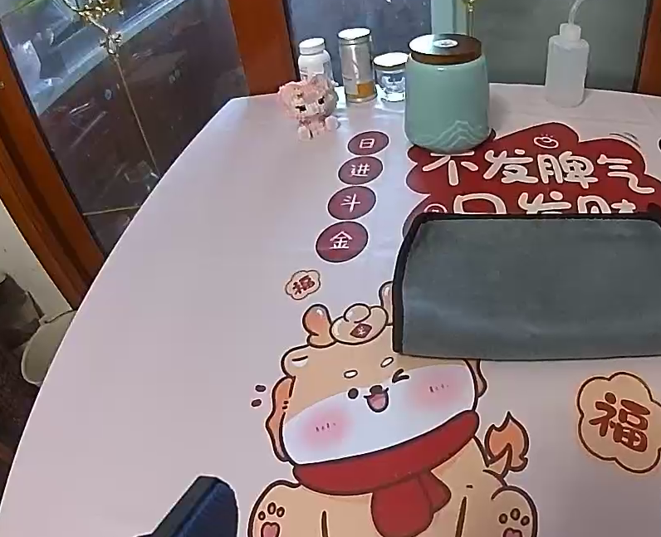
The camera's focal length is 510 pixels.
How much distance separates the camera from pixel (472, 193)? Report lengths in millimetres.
573 millimetres
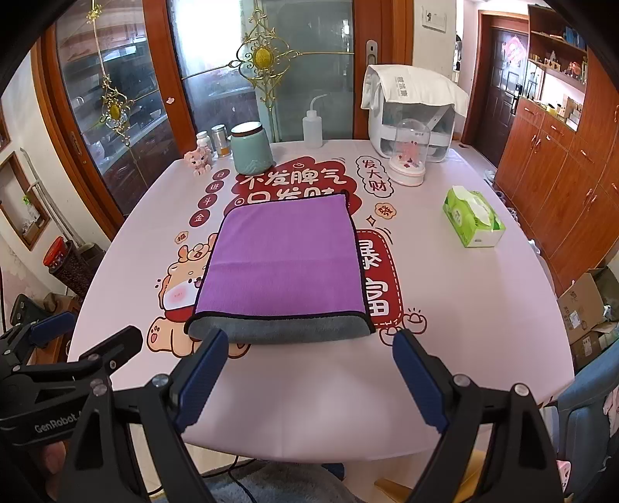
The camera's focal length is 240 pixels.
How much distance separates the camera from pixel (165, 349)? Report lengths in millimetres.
333 millimetres
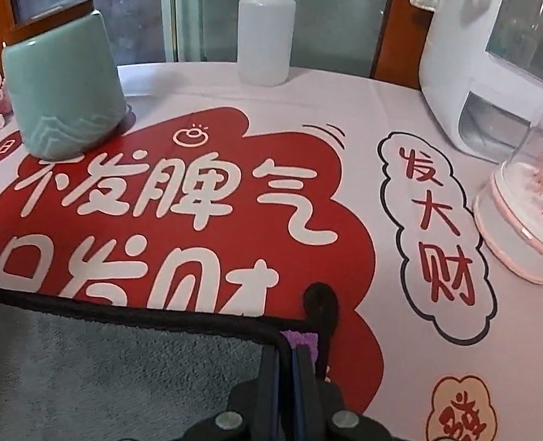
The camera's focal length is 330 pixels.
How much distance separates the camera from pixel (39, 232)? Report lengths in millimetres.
209 millimetres
